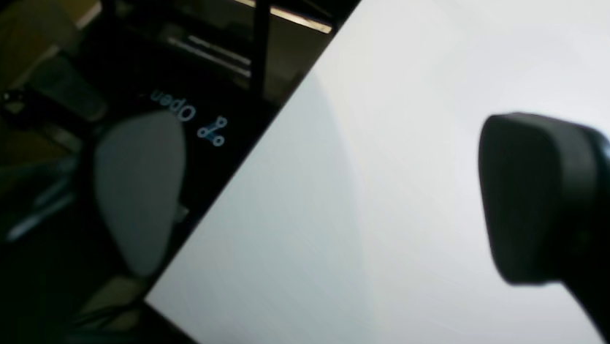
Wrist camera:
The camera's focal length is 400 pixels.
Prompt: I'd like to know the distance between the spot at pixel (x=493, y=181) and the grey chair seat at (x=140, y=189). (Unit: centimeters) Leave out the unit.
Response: 7.4

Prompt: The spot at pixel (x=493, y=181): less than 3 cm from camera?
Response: no

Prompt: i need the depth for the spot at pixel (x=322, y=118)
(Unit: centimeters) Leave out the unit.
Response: 29.0

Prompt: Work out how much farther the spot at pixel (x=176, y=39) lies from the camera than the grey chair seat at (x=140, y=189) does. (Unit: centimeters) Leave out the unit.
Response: 87.9

